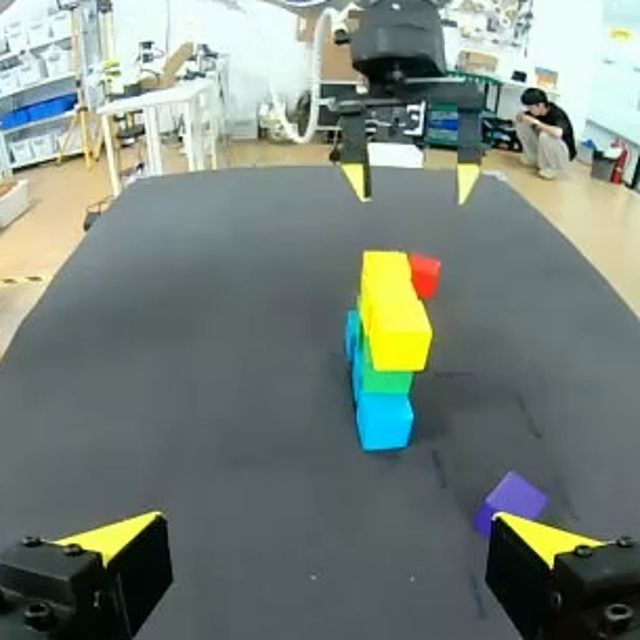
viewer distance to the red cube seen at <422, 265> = 42 centimeters.
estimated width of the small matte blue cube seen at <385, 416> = 3 centimeters.
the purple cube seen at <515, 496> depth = 23 centimeters.
